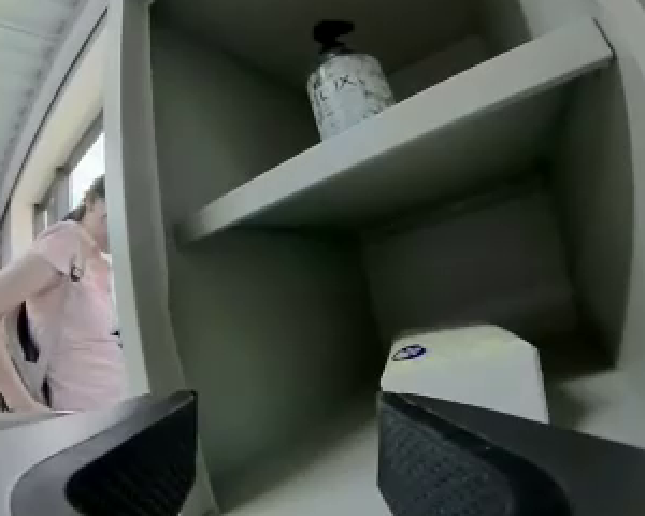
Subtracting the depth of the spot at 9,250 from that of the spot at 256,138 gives -2110mm.
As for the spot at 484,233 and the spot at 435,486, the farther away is the spot at 484,233.
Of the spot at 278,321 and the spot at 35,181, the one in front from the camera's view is the spot at 278,321.
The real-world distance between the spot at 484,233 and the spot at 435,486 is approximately 437mm.
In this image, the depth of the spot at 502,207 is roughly 430mm.
